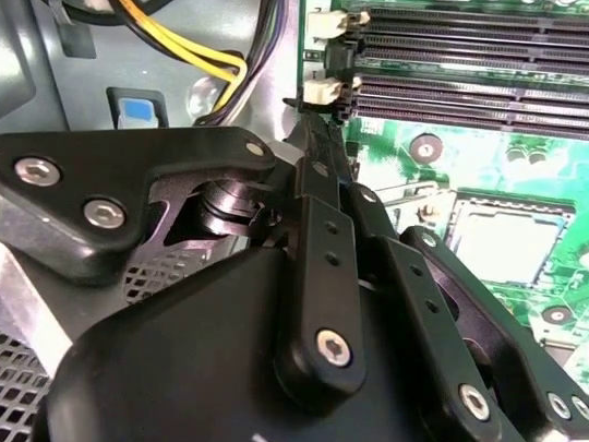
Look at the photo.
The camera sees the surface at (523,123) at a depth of 15 centimeters.
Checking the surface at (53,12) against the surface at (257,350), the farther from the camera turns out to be the surface at (53,12).
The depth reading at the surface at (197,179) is 10 centimeters.
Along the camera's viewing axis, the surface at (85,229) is 7 centimeters out.
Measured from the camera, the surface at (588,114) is 14 centimeters away.
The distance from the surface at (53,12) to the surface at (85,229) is 13 centimeters.
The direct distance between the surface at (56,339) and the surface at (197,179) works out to 5 centimeters.
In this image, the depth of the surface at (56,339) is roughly 6 centimeters.
